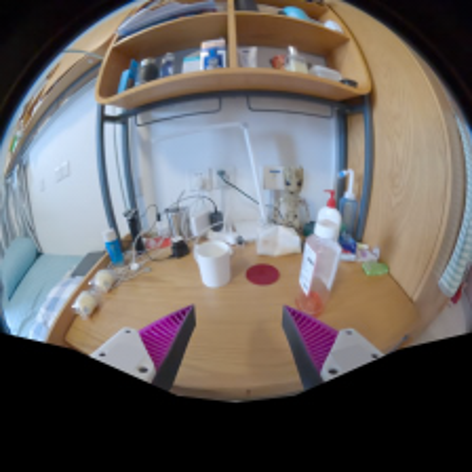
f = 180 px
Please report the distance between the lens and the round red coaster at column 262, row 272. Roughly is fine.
Somewhere near 47 centimeters.
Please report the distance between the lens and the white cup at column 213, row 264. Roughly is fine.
Somewhere near 39 centimeters.
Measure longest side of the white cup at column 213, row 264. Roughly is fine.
Roughly 11 centimeters.
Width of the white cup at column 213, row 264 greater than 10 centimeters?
no
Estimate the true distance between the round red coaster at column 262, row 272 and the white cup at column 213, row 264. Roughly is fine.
It's about 14 centimeters.
